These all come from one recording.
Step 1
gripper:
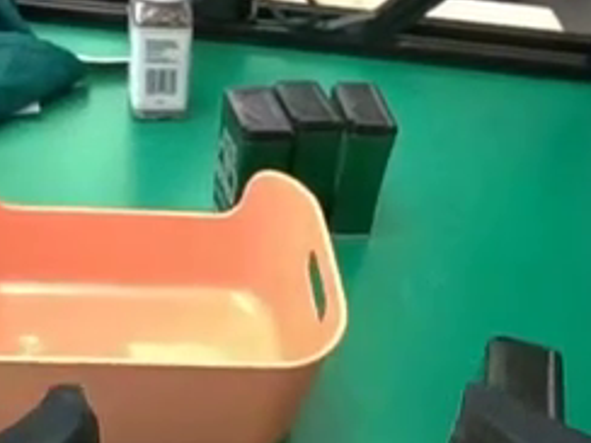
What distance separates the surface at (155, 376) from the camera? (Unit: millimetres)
309 mm
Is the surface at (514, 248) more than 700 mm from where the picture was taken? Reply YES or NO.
NO
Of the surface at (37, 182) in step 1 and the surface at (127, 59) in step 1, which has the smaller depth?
the surface at (37, 182) in step 1
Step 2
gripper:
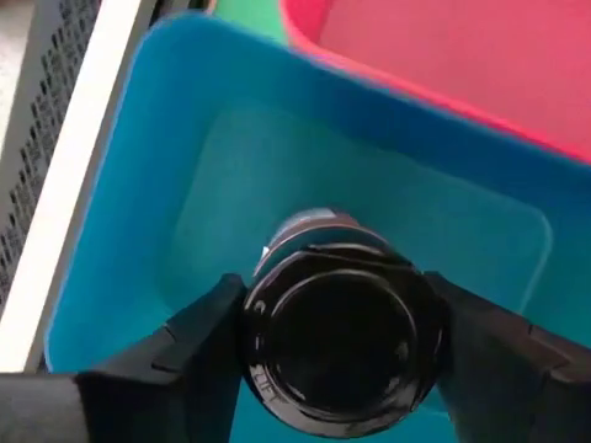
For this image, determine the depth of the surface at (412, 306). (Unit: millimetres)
75 mm
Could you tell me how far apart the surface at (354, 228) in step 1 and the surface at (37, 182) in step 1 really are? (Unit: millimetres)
225 mm
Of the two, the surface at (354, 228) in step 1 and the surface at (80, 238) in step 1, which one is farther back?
the surface at (354, 228) in step 1
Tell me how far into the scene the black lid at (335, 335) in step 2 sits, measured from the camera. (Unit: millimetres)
75 mm
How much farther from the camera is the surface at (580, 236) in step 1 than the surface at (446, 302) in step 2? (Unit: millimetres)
507 mm
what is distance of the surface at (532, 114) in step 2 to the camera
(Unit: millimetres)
175 mm
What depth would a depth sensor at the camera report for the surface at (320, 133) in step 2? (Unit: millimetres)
178 mm
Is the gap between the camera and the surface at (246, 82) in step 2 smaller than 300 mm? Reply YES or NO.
YES
